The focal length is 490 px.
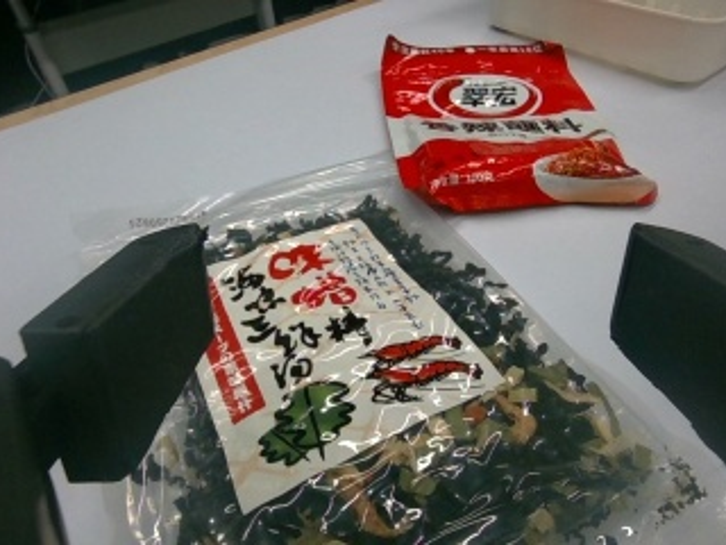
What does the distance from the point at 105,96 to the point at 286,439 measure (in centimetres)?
38.7

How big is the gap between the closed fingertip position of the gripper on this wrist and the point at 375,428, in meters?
0.082

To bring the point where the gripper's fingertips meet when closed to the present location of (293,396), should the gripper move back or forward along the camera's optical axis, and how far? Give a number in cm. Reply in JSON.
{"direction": "forward", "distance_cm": 7.2}

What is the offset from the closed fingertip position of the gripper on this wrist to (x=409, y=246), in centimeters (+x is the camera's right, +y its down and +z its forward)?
(1.5, -0.9, 14.1)

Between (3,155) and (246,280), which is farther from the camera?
(3,155)

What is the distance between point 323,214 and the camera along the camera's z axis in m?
0.273

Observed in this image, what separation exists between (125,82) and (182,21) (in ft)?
4.960

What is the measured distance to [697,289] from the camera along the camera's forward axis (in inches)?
3.06

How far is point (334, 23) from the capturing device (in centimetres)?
53.0

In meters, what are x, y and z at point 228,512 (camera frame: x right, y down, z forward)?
(-0.041, 0.073, 0.151)

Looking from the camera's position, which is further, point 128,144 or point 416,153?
point 128,144

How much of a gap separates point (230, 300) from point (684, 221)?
0.817 feet

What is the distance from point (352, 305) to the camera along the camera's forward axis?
0.212 meters

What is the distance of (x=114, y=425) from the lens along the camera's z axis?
6.8 centimetres

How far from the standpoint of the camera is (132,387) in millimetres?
72

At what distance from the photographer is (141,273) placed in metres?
0.078

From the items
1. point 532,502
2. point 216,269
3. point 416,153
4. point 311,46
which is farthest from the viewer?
point 311,46

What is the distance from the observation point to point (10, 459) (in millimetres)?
50

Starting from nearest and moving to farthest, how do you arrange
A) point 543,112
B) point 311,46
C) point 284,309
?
point 284,309
point 543,112
point 311,46

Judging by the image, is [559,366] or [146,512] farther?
[559,366]

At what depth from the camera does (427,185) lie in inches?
10.91

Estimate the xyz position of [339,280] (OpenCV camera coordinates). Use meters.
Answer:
(-0.011, 0.004, 0.225)

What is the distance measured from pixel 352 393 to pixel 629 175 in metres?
0.211

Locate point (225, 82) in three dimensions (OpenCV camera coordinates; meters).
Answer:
(-0.120, -0.166, 0.435)

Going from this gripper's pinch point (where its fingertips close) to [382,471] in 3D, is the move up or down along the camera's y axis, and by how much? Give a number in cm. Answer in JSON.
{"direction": "down", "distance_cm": 6.8}

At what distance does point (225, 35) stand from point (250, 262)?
188.9cm

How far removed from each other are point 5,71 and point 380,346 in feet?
5.980
